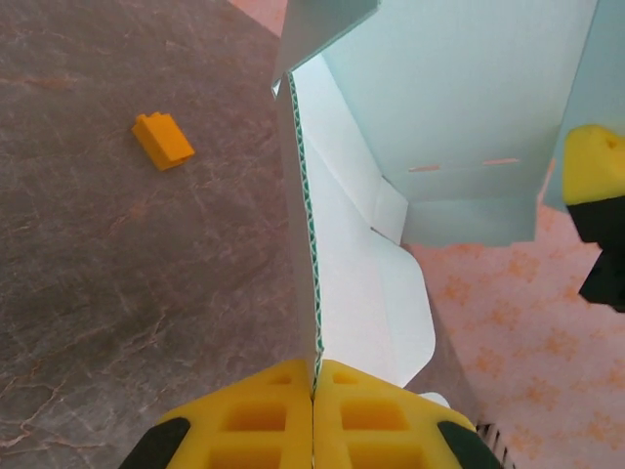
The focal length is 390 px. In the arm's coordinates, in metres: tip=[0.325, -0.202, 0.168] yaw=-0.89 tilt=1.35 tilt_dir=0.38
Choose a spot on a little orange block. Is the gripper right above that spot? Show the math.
Little orange block: at (157, 132)
Going straight down, the gripper lands at: (30, 468)
Error right in the image ≈ -0.020 m (measured in the arm's xy plane; from this camera angle, the point appears right of the landing spot)
Error up in the image ≈ 0.220 m
Image right, in the arm's axes = (cos(yaw), sin(yaw)) = (cos(-0.89), sin(-0.89)) = (0.629, -0.777)
Image up, in the arm's axes = (-sin(yaw), cos(yaw)) = (0.777, 0.629)
Move = error right × image right + error up × image up = -0.020 × (0.629, -0.777) + 0.220 × (0.777, 0.629) = (0.158, 0.154) m
Goal = tip + move = (0.325, -0.202) + (0.158, 0.154) = (0.483, -0.048) m
Length of the move = √(0.158² + 0.154²) = 0.221 m
Lined up (within 0.02 m)? 0.221 ≥ 0.02, so no
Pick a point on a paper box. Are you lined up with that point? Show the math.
Paper box: at (422, 106)
Going straight down, the gripper lands at: (30, 468)
Error right in the image ≈ 0.039 m
Error up in the image ≈ 0.141 m
Image right, in the arm's axes = (cos(yaw), sin(yaw)) = (cos(-0.89), sin(-0.89)) = (0.629, -0.777)
Image up, in the arm's axes = (-sin(yaw), cos(yaw)) = (0.777, 0.629)
Move = error right × image right + error up × image up = 0.039 × (0.629, -0.777) + 0.141 × (0.777, 0.629) = (0.134, 0.058) m
Goal = tip + move = (0.325, -0.202) + (0.134, 0.058) = (0.459, -0.144) m
Length of the move = √(0.134² + 0.058²) = 0.146 m
Lined up (within 0.02 m)? 0.146 ≥ 0.02, so no
